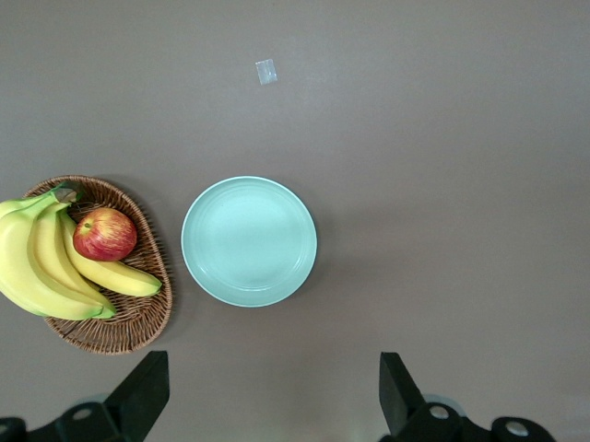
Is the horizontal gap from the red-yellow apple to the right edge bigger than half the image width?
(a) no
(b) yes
b
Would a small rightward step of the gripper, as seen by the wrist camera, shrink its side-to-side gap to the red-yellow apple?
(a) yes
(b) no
b
